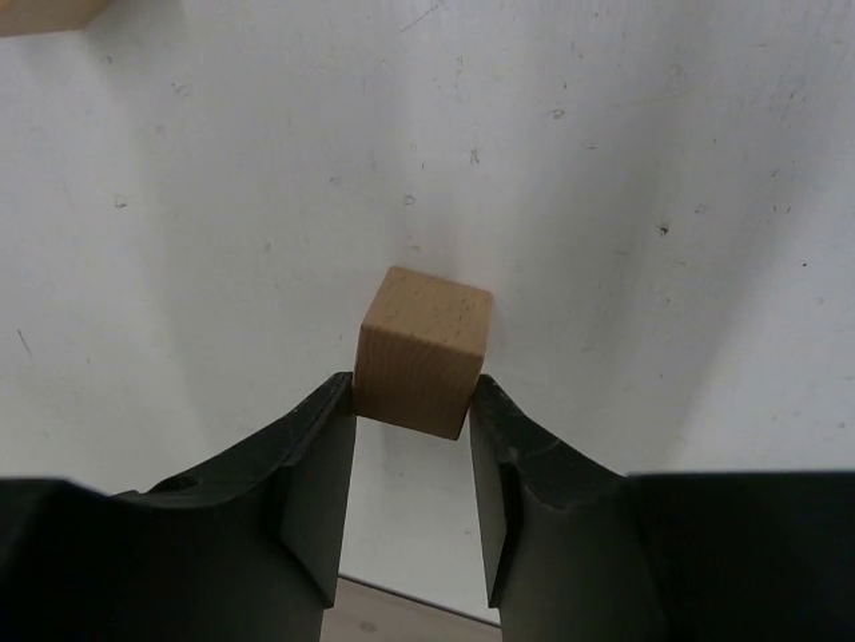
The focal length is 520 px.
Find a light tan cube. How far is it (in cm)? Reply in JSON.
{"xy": [425, 341], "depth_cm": 11.8}
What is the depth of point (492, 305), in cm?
14.5
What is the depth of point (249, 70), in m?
0.12
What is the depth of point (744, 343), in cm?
13.7
